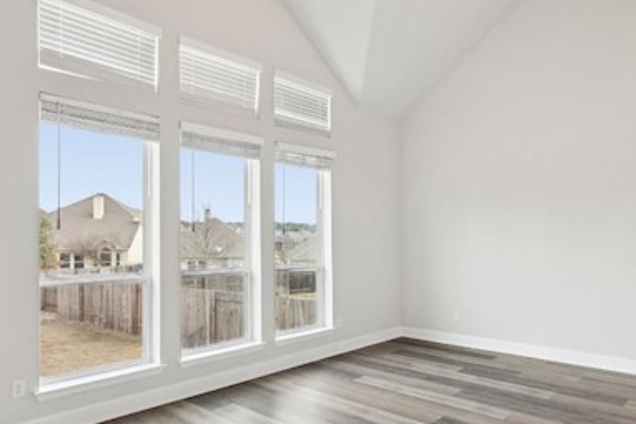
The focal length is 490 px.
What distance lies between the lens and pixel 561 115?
5.17 metres

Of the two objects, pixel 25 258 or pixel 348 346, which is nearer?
pixel 25 258

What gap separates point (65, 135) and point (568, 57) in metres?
4.81

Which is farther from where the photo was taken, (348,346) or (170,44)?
(348,346)

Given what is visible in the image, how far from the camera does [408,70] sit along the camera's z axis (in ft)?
18.9

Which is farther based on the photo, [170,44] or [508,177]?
[508,177]

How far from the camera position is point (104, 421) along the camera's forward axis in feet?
12.0

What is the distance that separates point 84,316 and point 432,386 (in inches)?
116

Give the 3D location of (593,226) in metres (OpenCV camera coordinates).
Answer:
(2.85, 0.16, 4.91)

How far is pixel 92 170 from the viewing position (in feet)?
12.5

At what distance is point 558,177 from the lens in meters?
5.18

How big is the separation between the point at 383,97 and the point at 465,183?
1445 mm

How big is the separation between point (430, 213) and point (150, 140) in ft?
11.7

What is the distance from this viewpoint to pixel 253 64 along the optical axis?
4.79 m

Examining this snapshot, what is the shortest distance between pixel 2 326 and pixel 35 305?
0.22 metres

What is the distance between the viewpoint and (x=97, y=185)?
3835 mm

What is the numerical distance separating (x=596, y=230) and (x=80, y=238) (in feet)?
15.6

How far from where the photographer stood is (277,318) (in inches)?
200

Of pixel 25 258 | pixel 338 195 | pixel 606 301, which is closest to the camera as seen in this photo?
pixel 25 258

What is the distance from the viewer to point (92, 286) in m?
3.80

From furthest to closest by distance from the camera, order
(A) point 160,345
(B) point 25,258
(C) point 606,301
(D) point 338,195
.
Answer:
(D) point 338,195
(C) point 606,301
(A) point 160,345
(B) point 25,258

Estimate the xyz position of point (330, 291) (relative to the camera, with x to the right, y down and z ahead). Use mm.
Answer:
(158, 928, 5626)

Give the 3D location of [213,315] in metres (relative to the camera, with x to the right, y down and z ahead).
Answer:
(-0.95, 0.97, 4.60)
